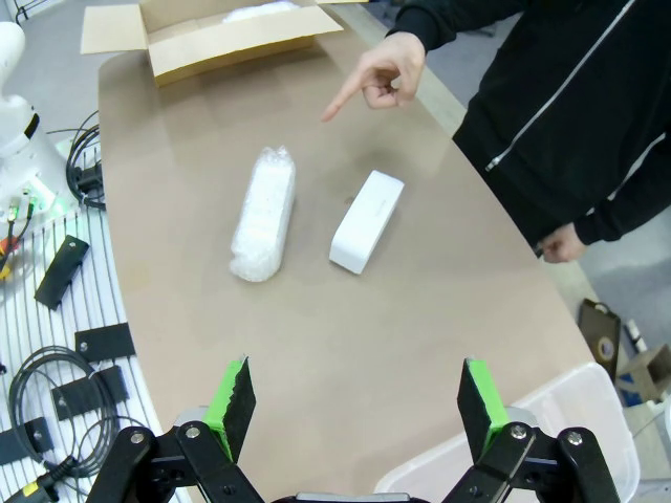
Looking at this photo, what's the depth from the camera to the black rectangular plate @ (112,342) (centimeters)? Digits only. 56.3
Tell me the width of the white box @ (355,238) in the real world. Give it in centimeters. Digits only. 5.0
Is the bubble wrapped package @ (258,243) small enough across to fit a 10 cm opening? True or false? True
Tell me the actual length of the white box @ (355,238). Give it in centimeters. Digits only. 13.7
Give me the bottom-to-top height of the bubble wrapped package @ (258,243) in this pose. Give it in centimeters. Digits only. 7.9
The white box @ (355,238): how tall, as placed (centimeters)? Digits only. 7.2
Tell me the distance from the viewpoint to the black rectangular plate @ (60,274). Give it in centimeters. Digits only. 59.7
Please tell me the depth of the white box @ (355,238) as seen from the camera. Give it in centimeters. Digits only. 45.9
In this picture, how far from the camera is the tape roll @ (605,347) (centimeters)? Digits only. 144.5
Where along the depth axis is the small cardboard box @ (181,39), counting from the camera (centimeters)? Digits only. 56.2
